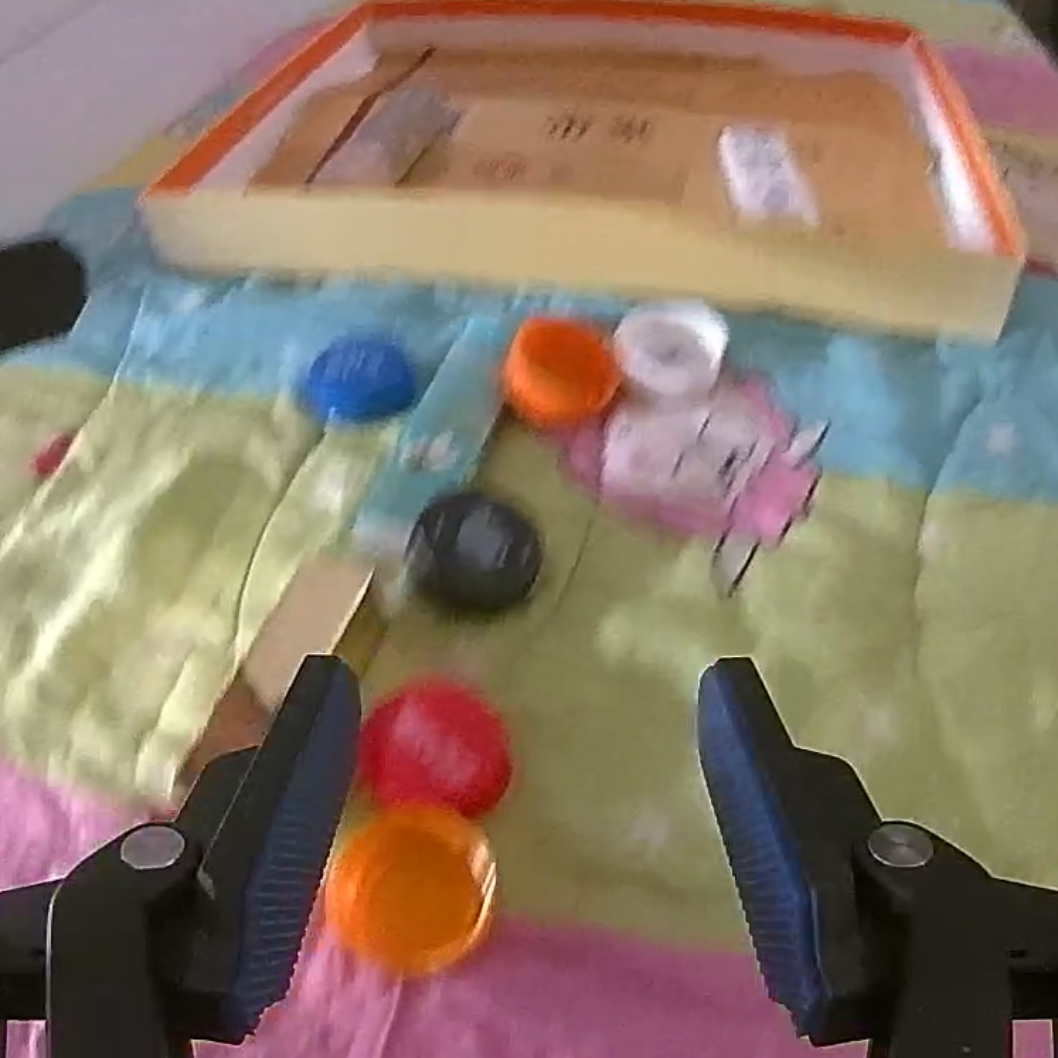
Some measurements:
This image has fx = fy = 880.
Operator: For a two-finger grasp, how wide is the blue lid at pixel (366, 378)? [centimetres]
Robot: 3.3 cm, roughly.
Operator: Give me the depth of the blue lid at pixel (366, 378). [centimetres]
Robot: It's 23.6 cm away.
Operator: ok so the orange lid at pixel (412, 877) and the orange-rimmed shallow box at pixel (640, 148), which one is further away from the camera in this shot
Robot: My answer is the orange-rimmed shallow box.
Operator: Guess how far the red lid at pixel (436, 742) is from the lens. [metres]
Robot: About 0.160 m.
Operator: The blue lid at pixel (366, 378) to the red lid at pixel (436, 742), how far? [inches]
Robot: About 4.4 in apart.
